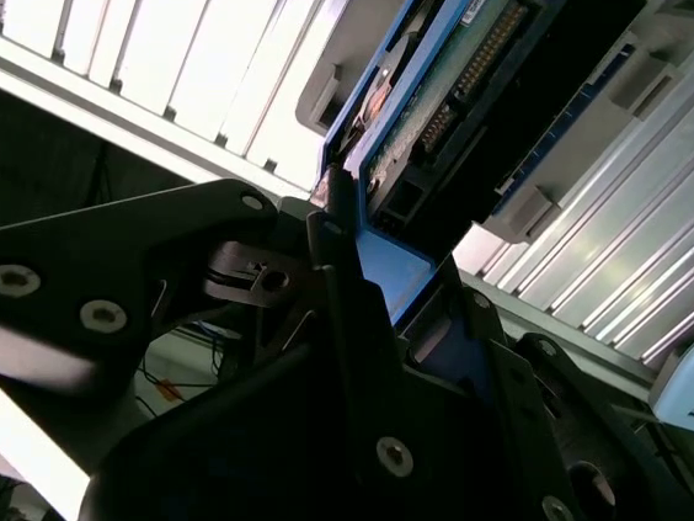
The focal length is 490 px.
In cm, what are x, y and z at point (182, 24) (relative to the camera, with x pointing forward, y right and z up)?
(31.4, -10.7, 15.4)

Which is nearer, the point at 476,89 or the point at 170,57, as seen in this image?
the point at 476,89

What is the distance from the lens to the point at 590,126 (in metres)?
0.340

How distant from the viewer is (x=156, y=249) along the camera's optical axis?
8.5 centimetres

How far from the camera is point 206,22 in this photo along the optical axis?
314mm

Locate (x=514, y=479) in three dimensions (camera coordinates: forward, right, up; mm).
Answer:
(72, 25, -32)

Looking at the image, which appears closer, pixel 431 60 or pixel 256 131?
pixel 431 60

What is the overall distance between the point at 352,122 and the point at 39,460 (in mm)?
180

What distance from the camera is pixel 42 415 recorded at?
0.211 feet

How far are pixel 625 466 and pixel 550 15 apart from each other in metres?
0.095

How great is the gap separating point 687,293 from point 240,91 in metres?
0.413

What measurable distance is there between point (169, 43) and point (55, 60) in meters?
0.081

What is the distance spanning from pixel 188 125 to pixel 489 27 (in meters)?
0.285

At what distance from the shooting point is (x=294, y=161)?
365 mm

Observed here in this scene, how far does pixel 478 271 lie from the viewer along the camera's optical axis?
1.372 ft

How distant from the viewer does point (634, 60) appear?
0.316m

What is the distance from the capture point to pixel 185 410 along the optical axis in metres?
0.065

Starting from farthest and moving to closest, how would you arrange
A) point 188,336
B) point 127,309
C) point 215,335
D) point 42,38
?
point 188,336
point 215,335
point 42,38
point 127,309

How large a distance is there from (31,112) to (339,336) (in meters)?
1.362

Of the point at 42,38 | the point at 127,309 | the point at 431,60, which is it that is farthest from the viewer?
the point at 42,38

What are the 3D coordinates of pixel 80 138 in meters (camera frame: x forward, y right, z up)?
(1.182, -0.655, 0.300)

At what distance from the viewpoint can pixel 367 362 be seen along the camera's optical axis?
3.06 inches

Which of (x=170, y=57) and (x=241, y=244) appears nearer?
(x=241, y=244)
